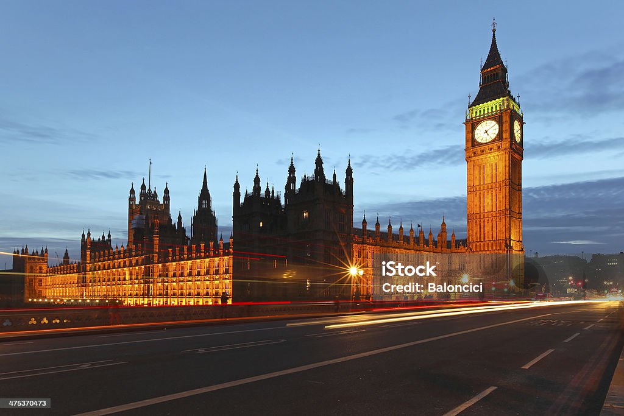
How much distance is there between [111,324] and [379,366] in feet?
61.1

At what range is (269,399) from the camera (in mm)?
9430

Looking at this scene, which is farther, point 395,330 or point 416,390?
point 395,330

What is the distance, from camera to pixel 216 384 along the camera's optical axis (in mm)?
10766

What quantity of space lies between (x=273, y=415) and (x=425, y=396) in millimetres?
3465

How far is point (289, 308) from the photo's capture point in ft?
127

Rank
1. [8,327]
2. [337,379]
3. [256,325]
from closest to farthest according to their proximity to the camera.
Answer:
[337,379], [8,327], [256,325]

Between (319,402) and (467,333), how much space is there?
51.4ft

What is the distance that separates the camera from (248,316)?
35.1 m

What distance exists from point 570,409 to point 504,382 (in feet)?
7.57

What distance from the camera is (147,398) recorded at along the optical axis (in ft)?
30.7

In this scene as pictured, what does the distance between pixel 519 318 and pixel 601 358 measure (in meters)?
20.0

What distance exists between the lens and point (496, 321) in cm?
3212

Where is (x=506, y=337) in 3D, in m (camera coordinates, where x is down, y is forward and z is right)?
(5.78, 21.47, 8.65)

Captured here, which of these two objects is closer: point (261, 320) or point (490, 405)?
point (490, 405)

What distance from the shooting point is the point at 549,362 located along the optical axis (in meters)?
14.7

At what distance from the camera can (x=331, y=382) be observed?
36.6ft

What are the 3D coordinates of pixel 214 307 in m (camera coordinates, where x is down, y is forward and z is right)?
(6.72, 32.59, -6.58)

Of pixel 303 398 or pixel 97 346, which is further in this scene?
pixel 97 346

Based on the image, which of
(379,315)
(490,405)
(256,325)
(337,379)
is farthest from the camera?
(379,315)

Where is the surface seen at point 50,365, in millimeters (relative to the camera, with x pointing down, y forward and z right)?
(4264, 13016, -7071)

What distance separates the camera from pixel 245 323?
31.4m

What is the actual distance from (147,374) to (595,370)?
12.1 m
